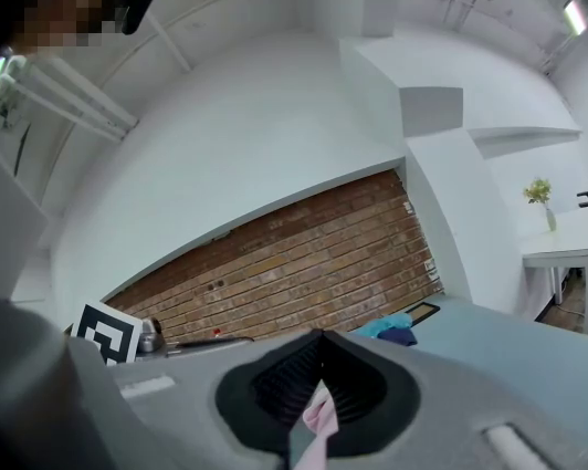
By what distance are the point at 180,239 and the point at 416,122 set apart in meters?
1.216

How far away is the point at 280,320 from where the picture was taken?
0.763m

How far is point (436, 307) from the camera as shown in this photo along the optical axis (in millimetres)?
489

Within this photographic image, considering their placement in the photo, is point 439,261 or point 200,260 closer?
point 439,261

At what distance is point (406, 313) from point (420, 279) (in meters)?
0.203

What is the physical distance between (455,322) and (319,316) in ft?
1.849

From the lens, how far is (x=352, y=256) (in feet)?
2.430

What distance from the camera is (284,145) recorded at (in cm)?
74.2

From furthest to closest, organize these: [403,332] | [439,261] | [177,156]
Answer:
[177,156] > [439,261] > [403,332]

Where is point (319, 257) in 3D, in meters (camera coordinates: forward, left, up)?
(0.770, -0.120, -0.103)

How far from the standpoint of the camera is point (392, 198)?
739 millimetres

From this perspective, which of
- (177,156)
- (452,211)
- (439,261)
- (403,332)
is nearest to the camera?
(403,332)

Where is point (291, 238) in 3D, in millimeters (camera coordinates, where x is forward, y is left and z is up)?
(811, 14, -16)

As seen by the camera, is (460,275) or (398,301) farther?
(398,301)

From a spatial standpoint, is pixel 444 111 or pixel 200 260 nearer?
pixel 444 111

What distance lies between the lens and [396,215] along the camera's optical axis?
0.725 metres

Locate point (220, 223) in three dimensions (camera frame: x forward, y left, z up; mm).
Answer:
(745, 333, 52)

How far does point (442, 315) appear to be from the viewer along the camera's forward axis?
0.429 meters

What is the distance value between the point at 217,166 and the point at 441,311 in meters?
1.192

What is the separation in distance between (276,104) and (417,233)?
996 millimetres

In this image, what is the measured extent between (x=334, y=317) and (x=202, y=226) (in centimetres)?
75.5

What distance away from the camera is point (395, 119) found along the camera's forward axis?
0.572 meters

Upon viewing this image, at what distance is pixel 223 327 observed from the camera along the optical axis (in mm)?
814
